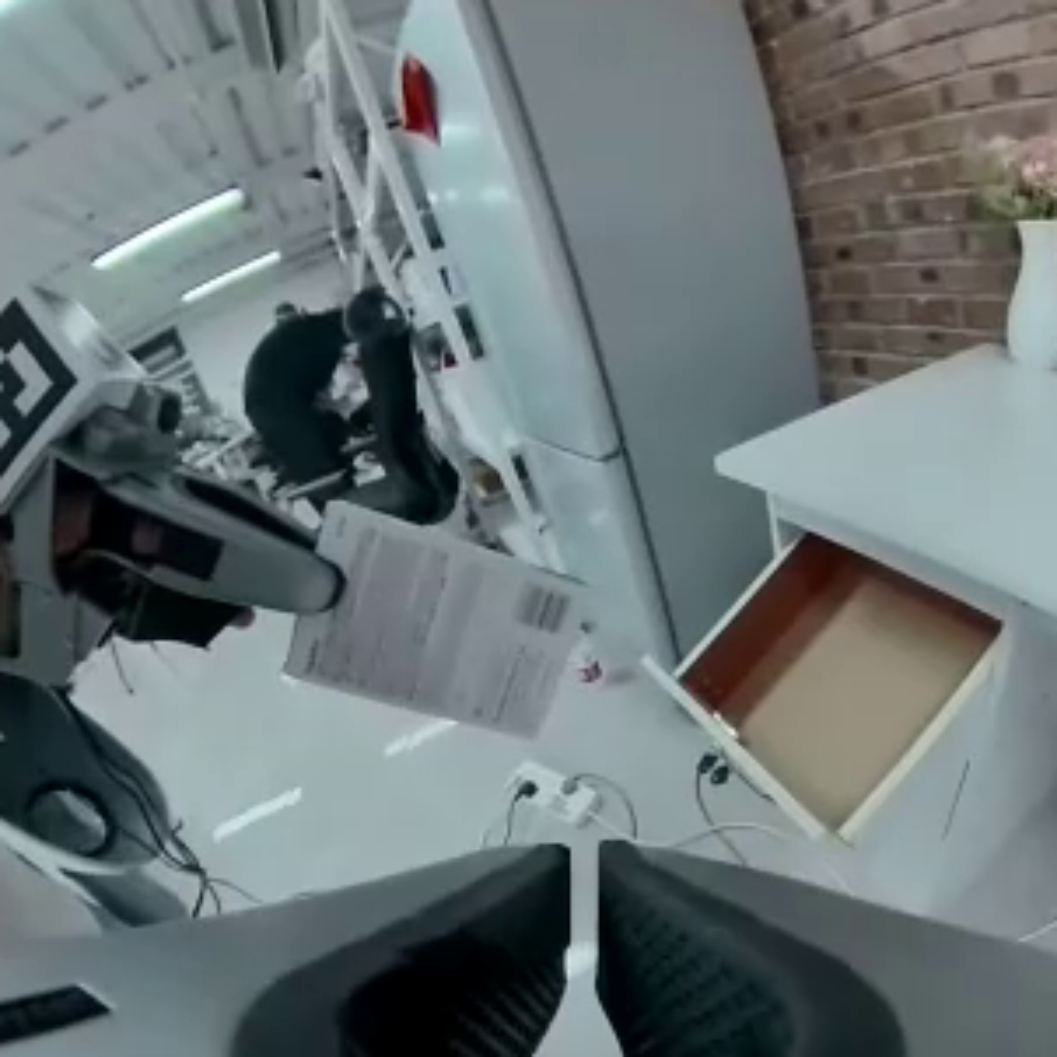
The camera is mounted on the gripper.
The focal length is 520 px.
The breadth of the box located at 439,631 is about 11.6 cm.
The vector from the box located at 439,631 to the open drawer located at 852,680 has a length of 58.2 cm.
